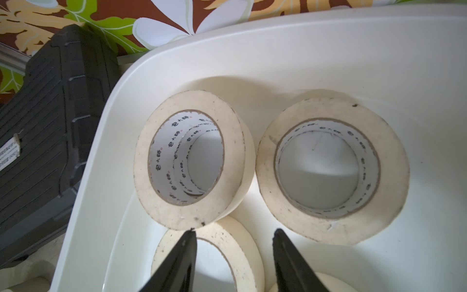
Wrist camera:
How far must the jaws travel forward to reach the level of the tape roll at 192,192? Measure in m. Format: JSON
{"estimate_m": 0.082}
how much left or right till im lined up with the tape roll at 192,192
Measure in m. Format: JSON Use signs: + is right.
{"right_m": -0.047}
